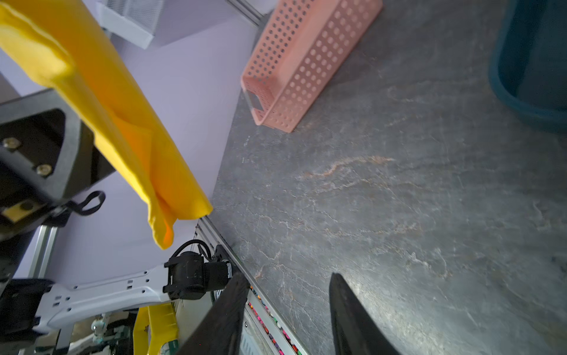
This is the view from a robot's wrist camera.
[request] Question for the scene: gripper goes 20cm ahead in its facing direction — is the pink perforated plastic basket at 286,96 still beyond it? Yes or no?
[reply] yes
[request] Tell me the sideways offset of the pink perforated plastic basket at 286,96 relative to the end effector. (Unit: cm)
[reply] 0.5cm to the right
